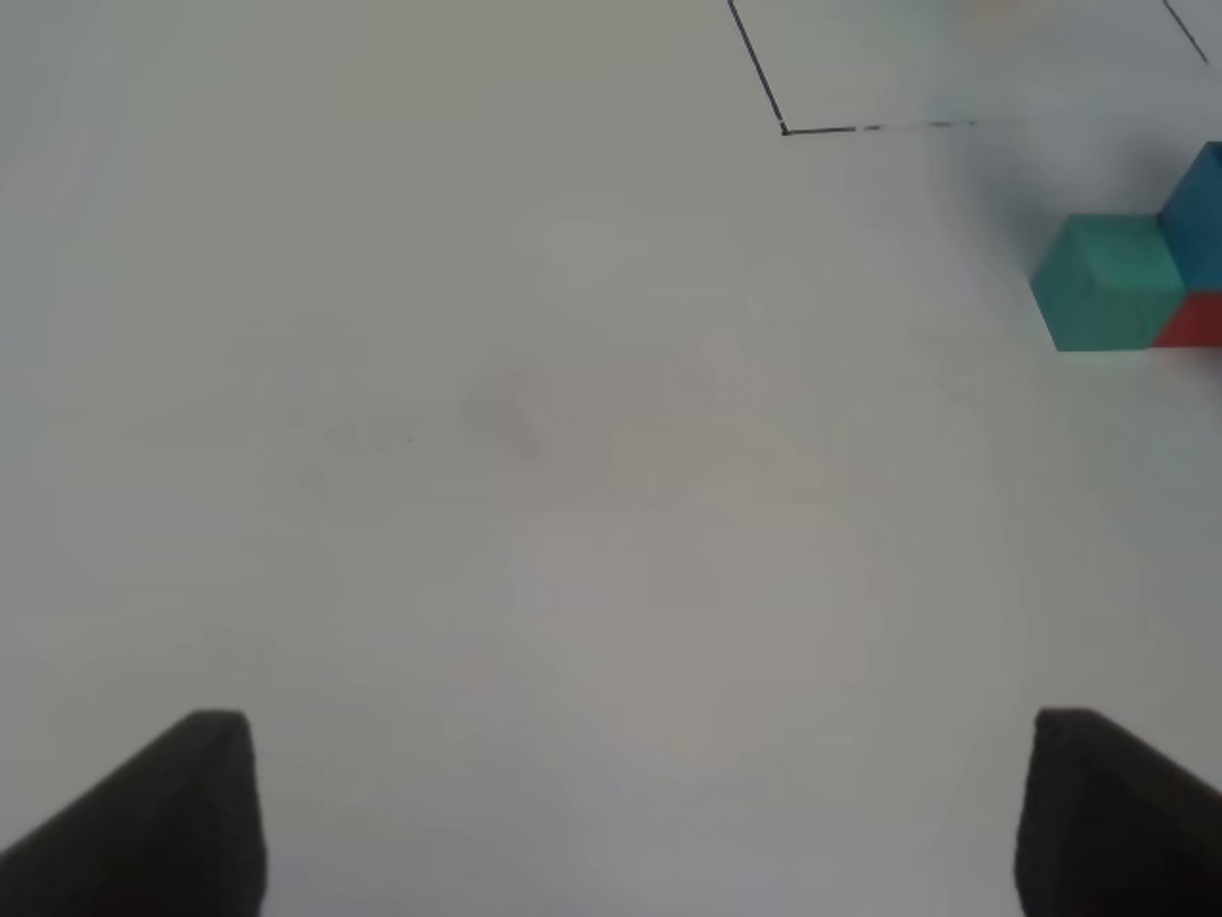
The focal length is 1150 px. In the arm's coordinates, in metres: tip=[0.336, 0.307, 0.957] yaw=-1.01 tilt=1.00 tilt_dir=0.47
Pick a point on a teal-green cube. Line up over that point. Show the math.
Teal-green cube: pixel (1110, 291)
Spot straight below the gripper: below the image
Gap right in the image ≈ 0.216 m
Gap up in the image ≈ 0.261 m
Image right, in the arm's axes = (cos(yaw), sin(yaw)) = (cos(-1.01), sin(-1.01)) = (0.532, -0.847)
Image up, in the arm's axes = (-sin(yaw), cos(yaw)) = (0.847, 0.532)
Move = gap right × image right + gap up × image up = 0.216 × (0.532, -0.847) + 0.261 × (0.847, 0.532) = (0.336, -0.044) m
New position = tip + move = (0.336, 0.307) + (0.336, -0.044) = (0.672, 0.263) m
Length of the move = √(0.336² + (-0.044)²) = 0.339 m
Lined up to begin with (within 0.02 m)? 0.339 ≥ 0.02, so no
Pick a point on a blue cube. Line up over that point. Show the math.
Blue cube: pixel (1190, 218)
Spot straight below the gripper: below the image
Gap right in the image ≈ 0.245 m
Gap up in the image ≈ 0.285 m
Image right, in the arm's axes = (cos(yaw), sin(yaw)) = (cos(-1.01), sin(-1.01)) = (0.532, -0.847)
Image up, in the arm's axes = (-sin(yaw), cos(yaw)) = (0.847, 0.532)
Move = gap right × image right + gap up × image up = 0.245 × (0.532, -0.847) + 0.285 × (0.847, 0.532) = (0.372, -0.056) m
New position = tip + move = (0.336, 0.307) + (0.372, -0.056) = (0.708, 0.251) m
Length of the move = √(0.372² + (-0.056)²) = 0.376 m
Lined up to begin with (within 0.02 m)? 0.376 ≥ 0.02, so no
